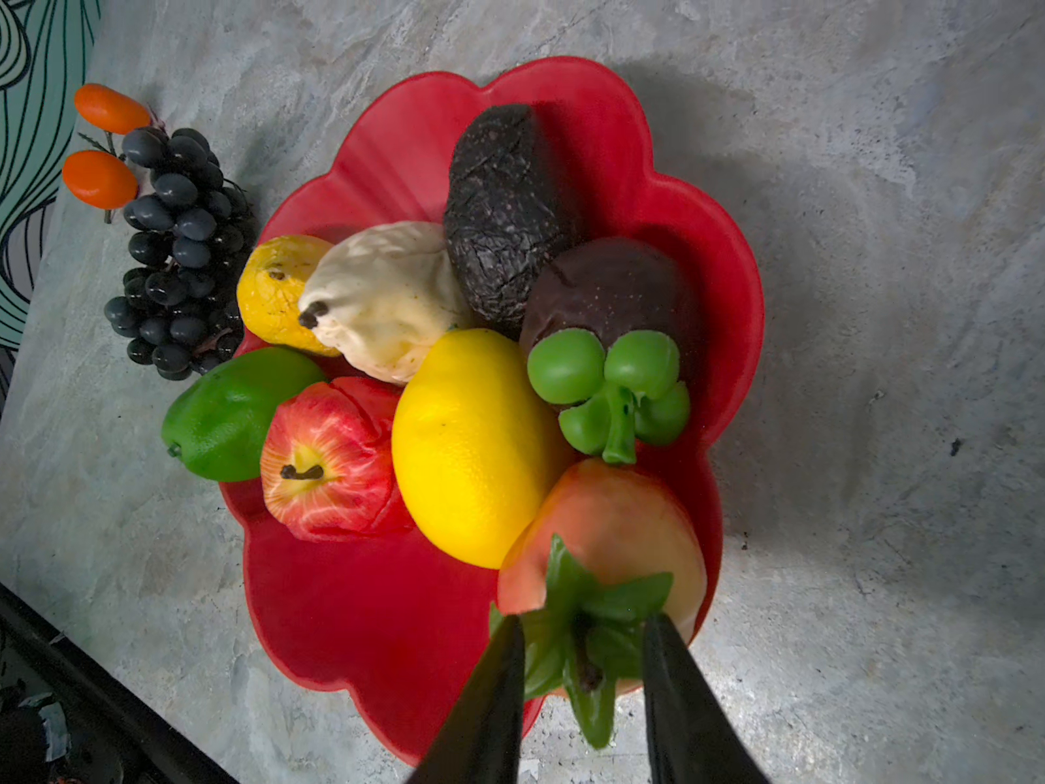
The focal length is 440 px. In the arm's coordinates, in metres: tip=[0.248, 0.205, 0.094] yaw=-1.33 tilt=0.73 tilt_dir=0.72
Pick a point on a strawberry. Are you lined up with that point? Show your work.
Strawberry: at (609, 522)
Where the gripper would land if lowered straight down: (578, 638)
Offset right in the image ≈ 0.005 m
Offset up in the image ≈ 0.023 m
Image right, in the arm's axes = (cos(yaw), sin(yaw)) = (cos(-1.33), sin(-1.33)) = (0.238, -0.971)
Image up, in the arm's axes = (-sin(yaw), cos(yaw)) = (0.971, 0.238)
Move = offset right × image right + offset up × image up = 0.005 × (0.238, -0.971) + 0.023 × (0.971, 0.238) = (0.024, 0.001) m
Target = tip + move = (0.248, 0.205) + (0.024, 0.001) = (0.272, 0.206) m
Distance to move = √(0.024² + 0.001²) = 0.024 m
Lined up (within 0.02 m)? 0.024 ≥ 0.02, so no
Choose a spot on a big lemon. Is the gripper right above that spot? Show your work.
Big lemon: at (473, 449)
Where the gripper would land if lowered straight down: (578, 638)
Offset right in the image ≈ -0.052 m
Offset up in the image ≈ 0.040 m
Image right, in the arm's axes = (cos(yaw), sin(yaw)) = (cos(-1.33), sin(-1.33)) = (0.238, -0.971)
Image up, in the arm's axes = (-sin(yaw), cos(yaw)) = (0.971, 0.238)
Move = offset right × image right + offset up × image up = -0.052 × (0.238, -0.971) + 0.040 × (0.971, 0.238) = (0.026, 0.060) m
Target = tip + move = (0.248, 0.205) + (0.026, 0.060) = (0.274, 0.265) m
Distance to move = √(0.026² + 0.060²) = 0.065 m
Lined up (within 0.02 m)? 0.065 ≥ 0.02, so no
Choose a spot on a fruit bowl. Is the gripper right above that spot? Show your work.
Fruit bowl: at (356, 612)
Where the gripper would land if lowered straight down: (578, 638)
Offset right in the image ≈ -0.131 m
Offset up in the image ≈ -0.026 m, after correcting for the viewing angle (in raw pixels, the point is above the landing spot)
Image right, in the arm's axes = (cos(yaw), sin(yaw)) = (cos(-1.33), sin(-1.33)) = (0.238, -0.971)
Image up, in the arm's axes = (-sin(yaw), cos(yaw)) = (0.971, 0.238)
Move = offset right × image right + offset up × image up = -0.131 × (0.238, -0.971) + (-0.026) × (0.971, 0.238) = (-0.056, 0.121) m
Target = tip + move = (0.248, 0.205) + (-0.056, 0.121) = (0.192, 0.326) m
Distance to move = √((-0.056)² + 0.121²) = 0.133 m
Lined up (within 0.02 m)? 0.133 ≥ 0.02, so no
